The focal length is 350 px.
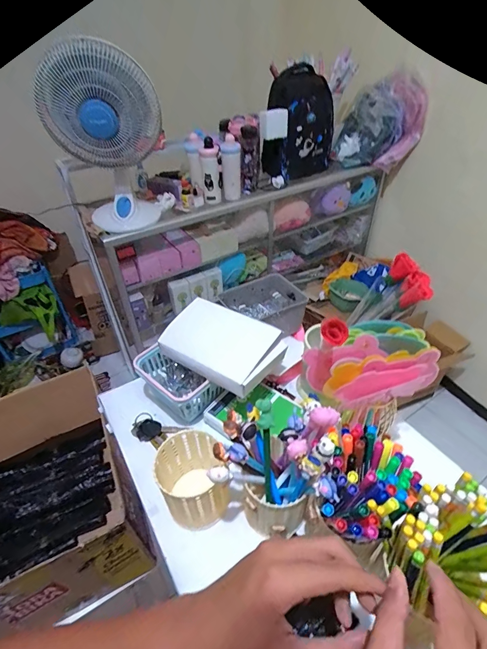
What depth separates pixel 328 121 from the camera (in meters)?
1.52

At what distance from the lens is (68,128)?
1015 mm

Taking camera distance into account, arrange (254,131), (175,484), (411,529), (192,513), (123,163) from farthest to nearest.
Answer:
(254,131)
(123,163)
(175,484)
(192,513)
(411,529)

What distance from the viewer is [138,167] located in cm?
137.3

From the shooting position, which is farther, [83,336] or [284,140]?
[83,336]

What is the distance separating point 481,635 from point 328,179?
168.1 centimetres

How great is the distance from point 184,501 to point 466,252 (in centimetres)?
199.3

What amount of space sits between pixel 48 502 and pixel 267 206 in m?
1.31

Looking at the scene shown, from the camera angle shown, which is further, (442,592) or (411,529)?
(411,529)

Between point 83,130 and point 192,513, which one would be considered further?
point 83,130

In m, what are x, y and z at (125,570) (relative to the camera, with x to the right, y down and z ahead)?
(-0.227, 0.472, 0.666)

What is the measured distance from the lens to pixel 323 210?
1.79 m

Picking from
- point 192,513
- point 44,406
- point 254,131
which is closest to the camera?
point 192,513

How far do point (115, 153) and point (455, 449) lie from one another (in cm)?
187.3

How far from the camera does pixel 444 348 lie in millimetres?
1760

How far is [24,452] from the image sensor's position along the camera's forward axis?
84.3cm

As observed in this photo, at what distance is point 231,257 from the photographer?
5.230ft

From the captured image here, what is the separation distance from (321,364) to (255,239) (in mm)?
1264

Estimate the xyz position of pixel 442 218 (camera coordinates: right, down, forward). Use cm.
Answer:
(104.5, -55.8, 182.6)

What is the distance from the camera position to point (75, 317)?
2.31 m

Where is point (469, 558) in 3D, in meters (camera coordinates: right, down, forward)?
(0.204, 0.212, 0.314)

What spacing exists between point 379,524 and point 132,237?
3.818ft

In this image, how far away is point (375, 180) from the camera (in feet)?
5.80
